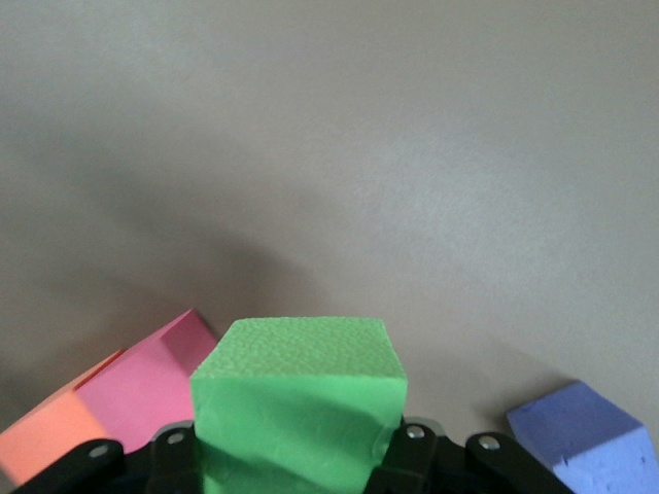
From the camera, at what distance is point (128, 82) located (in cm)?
25.6

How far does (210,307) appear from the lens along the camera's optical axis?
27.8cm

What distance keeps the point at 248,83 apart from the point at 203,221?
9.5cm

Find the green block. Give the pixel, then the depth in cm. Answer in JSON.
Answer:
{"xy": [299, 382], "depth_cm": 11.0}

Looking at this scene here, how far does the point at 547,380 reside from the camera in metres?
0.291

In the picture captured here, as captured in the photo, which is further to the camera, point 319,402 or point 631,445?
point 631,445

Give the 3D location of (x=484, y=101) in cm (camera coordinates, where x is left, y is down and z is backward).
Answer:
(-10.1, -9.7, -26.2)

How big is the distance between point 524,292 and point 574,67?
0.154 meters

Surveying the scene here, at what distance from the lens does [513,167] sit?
26.8cm

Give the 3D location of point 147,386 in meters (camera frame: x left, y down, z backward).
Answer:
(0.105, 0.078, -0.225)

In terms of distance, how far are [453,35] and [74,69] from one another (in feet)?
0.804

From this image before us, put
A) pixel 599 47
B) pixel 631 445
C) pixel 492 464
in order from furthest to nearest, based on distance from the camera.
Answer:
pixel 599 47
pixel 631 445
pixel 492 464

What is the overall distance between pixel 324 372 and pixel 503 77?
238 mm

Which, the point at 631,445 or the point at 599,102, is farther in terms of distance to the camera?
the point at 599,102

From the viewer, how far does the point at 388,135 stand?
0.865 ft

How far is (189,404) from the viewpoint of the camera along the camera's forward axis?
0.746 feet

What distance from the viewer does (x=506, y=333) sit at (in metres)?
0.285

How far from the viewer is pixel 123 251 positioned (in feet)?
0.891
